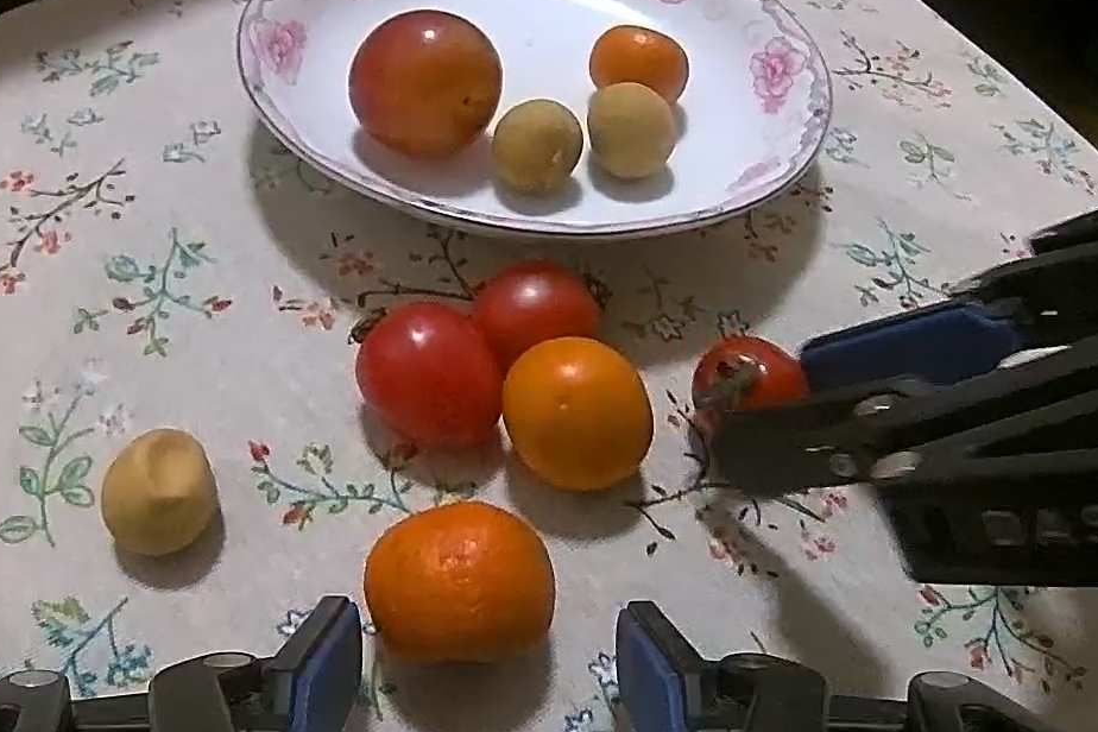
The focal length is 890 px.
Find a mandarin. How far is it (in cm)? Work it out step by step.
Location: (459, 581)
Edge pixels: (449, 504), (469, 663)
Size in pixels = sqrt((469 - 449)^2 + (663 - 504)^2) = 160 px
Actual size: about 3.0 cm
Depth = focal length * actual size / size in pixels = 890 * 3.0 / 160 = 16.7 cm
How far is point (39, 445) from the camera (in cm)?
19.7
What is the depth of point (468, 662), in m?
0.180
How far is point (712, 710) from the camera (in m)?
0.103
